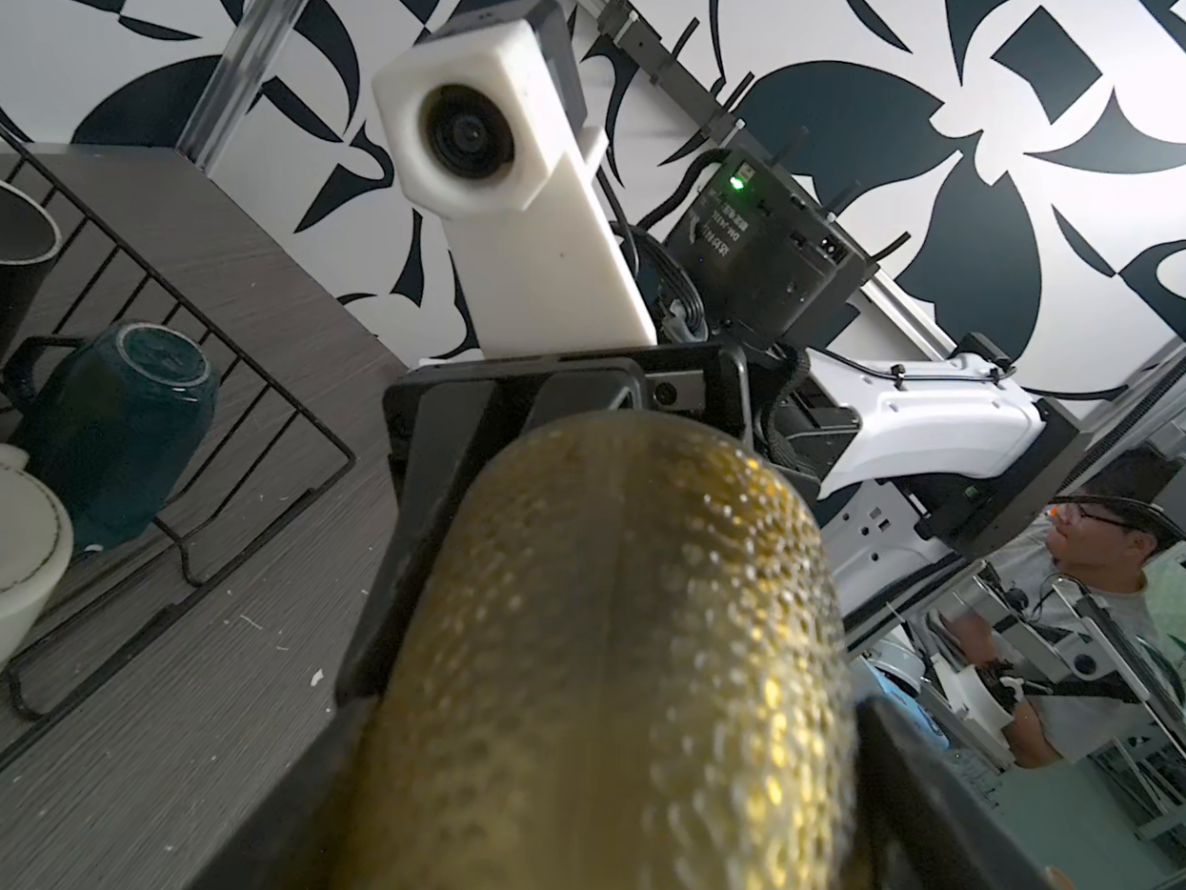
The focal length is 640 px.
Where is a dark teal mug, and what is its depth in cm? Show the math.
Location: (113, 425)
Endpoints: (101, 334), (133, 537)
Size in the image = sqrt((133 - 101)**2 + (537 - 334)**2) = 206 px
Physical size ~ 11.7 cm
Depth = focal length * physical size / size in the image = 640 * 11.7 / 206 = 36.3 cm
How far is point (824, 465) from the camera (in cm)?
28.6
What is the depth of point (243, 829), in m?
0.066
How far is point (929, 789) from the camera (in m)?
0.070
